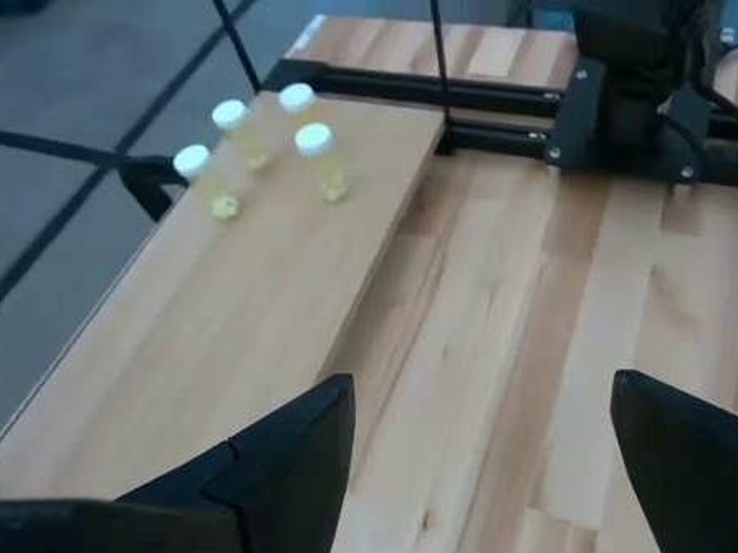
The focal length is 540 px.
[request] Where is the white cap at (313,134) relative to my fingertips, in my own frame? (Unit: centimeters) A rough figure will do.
[reply] 10 cm to the left / 4 cm up / 31 cm forward
[request] Is the small yellow medicine bottle at (191,163) on the left or right of the gripper as seen in the photo?
[reply] Left
